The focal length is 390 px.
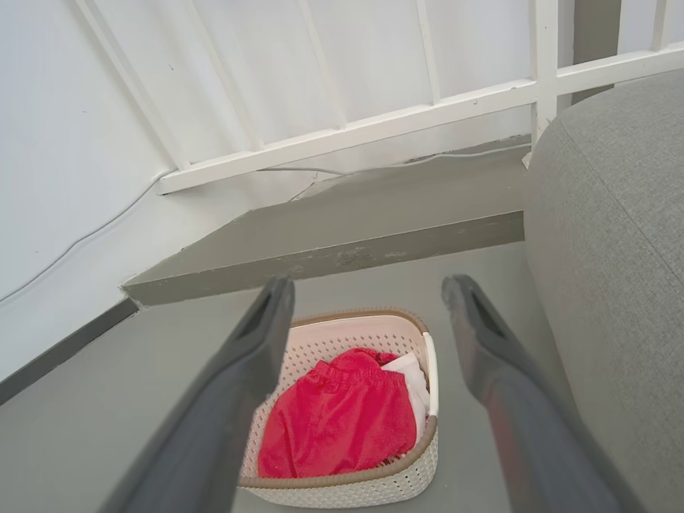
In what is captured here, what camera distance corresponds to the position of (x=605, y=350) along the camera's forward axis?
28.3 centimetres

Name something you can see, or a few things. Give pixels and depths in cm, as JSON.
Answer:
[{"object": "basket", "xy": [357, 485], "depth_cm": 39.5}]

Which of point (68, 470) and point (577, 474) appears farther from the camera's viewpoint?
point (68, 470)

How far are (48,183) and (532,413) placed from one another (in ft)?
3.216

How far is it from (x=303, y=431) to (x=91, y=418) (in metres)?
0.504

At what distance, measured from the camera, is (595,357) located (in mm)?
301

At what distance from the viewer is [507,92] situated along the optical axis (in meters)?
0.705

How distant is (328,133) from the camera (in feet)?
2.630

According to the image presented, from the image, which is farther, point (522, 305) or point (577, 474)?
point (522, 305)

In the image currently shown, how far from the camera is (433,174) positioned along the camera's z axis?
913 mm

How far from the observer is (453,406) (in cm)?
52.9

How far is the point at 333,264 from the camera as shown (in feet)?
2.740

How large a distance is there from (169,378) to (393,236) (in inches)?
20.66

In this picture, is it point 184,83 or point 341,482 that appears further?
point 184,83

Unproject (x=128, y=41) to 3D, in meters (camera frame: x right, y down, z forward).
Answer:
(-0.434, -0.438, 0.783)

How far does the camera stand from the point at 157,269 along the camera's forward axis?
0.964 m

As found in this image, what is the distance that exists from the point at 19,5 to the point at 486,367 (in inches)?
38.14

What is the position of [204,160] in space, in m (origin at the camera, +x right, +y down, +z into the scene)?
(-0.334, -0.237, 0.957)
